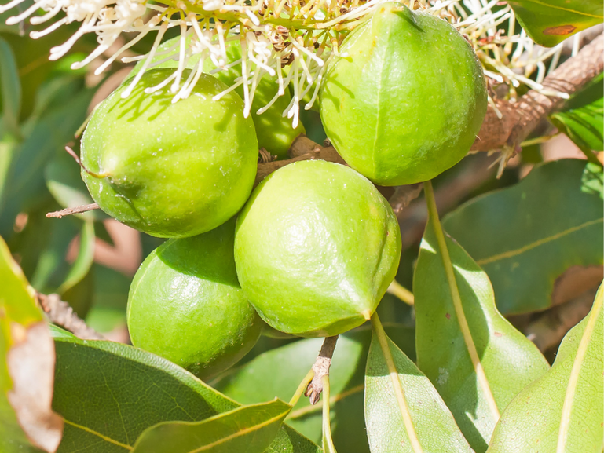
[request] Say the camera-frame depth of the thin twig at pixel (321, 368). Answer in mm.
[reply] 239mm.
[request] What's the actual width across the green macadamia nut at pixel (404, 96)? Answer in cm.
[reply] 3.3cm.
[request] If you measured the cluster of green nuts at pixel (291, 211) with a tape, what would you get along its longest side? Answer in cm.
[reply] 8.3cm.
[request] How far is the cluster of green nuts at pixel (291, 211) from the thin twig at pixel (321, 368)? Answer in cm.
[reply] 3.4cm.
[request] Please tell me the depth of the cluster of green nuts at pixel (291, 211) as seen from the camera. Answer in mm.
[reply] 232mm.
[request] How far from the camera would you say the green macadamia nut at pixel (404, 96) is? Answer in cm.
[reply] 23.4cm.
